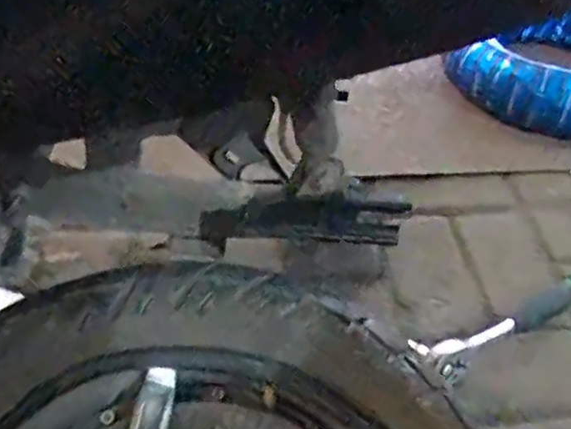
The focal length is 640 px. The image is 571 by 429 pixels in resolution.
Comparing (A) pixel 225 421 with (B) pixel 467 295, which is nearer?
(A) pixel 225 421

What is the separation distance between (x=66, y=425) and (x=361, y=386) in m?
0.184

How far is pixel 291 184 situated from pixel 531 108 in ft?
2.416

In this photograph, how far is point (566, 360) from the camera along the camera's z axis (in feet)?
2.296

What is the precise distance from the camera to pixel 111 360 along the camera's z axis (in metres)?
0.425

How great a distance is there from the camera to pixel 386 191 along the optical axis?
0.906 meters

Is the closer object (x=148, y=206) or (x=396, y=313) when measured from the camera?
(x=148, y=206)

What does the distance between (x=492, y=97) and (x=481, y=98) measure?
1.8cm

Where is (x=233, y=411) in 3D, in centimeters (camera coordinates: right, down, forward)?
(-3.4, 13.0, 43.7)

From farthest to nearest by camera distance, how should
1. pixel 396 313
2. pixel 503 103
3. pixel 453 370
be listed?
pixel 503 103
pixel 396 313
pixel 453 370

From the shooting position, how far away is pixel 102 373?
1.391 feet

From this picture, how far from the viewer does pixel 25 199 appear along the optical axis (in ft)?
1.395

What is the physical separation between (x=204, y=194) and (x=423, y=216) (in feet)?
1.688

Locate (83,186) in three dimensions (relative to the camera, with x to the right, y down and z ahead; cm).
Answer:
(-13.4, -1.9, 43.7)

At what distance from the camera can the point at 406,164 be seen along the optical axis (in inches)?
40.42

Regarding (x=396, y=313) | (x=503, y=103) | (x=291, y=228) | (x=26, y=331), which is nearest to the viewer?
(x=26, y=331)

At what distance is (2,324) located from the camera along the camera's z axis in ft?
1.350

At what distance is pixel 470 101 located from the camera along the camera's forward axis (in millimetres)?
1062

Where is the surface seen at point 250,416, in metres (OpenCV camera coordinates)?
(-0.023, 0.134, 0.438)

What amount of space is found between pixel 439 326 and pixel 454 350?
93 millimetres

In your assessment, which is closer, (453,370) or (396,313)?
(453,370)

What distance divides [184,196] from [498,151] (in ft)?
2.405

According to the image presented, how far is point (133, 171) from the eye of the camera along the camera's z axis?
1.450ft
